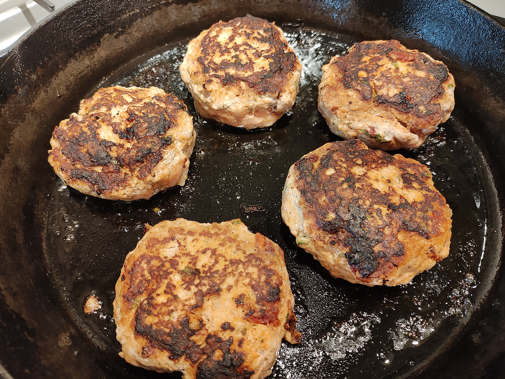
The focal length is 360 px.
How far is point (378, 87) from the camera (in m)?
0.228
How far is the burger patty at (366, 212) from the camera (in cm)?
19.3
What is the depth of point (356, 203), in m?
0.180
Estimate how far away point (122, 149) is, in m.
0.214
